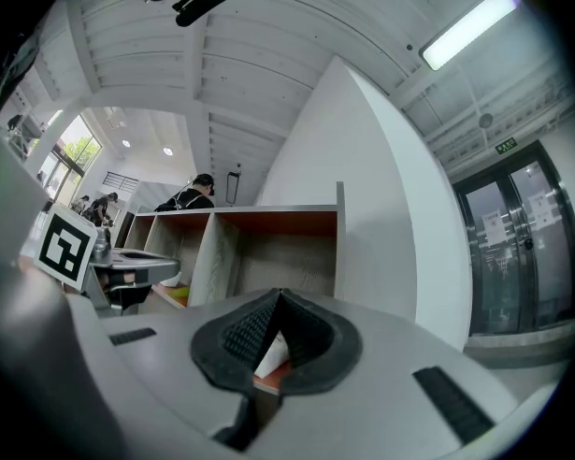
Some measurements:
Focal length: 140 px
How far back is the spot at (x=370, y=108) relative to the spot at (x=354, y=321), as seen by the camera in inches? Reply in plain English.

Roughly 10.4 inches.

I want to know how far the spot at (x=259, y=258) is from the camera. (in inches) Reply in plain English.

About 14.0 inches from the camera.

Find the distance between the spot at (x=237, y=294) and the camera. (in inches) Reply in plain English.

Its depth is about 13.4 inches.

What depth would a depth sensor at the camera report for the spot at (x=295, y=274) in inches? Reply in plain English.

About 12.4 inches from the camera.

